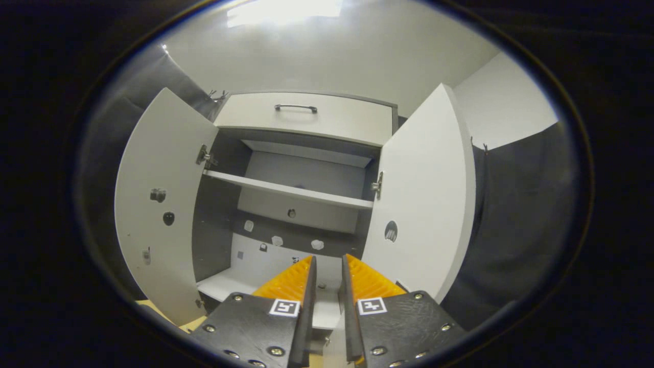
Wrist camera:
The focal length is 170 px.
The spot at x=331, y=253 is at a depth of 596mm.
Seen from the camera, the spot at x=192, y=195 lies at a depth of 342mm.
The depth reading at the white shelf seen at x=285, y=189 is 373mm.
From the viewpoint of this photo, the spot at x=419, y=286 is 121mm away.
